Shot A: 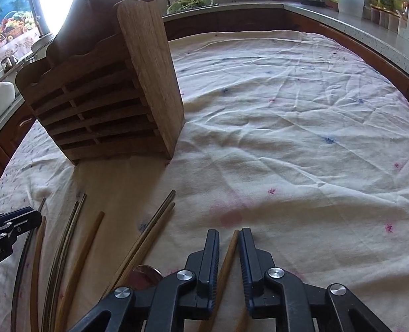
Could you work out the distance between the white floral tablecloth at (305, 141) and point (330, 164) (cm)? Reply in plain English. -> They're about 3.2cm apart.
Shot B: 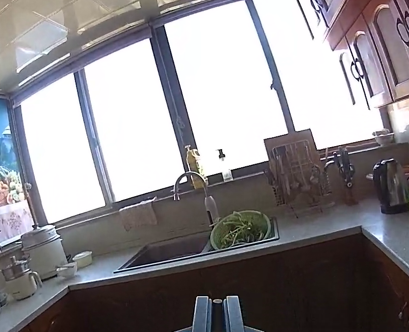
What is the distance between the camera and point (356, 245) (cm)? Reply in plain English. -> 108.5cm from the camera.
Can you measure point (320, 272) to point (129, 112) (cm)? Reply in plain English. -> Straight line: 160.9cm.
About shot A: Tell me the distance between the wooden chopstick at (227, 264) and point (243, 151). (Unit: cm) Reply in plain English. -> About 9.4cm apart.
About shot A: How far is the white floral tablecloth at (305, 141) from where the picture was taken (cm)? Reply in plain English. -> It's roughly 16.3cm from the lens.
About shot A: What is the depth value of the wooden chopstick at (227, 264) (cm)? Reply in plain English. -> It's about 11.3cm away.
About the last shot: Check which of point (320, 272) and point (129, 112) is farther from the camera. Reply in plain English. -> Farther: point (129, 112)
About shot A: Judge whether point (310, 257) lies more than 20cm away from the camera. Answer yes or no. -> No
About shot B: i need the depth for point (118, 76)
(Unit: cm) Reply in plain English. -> Its depth is about 208.6cm.
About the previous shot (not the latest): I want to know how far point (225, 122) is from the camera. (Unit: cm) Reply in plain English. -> Approximately 20.0cm.
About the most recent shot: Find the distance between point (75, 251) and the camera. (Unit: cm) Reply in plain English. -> 197.5cm, roughly.
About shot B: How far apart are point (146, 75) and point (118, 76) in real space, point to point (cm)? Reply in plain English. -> Looks like 22.1cm.
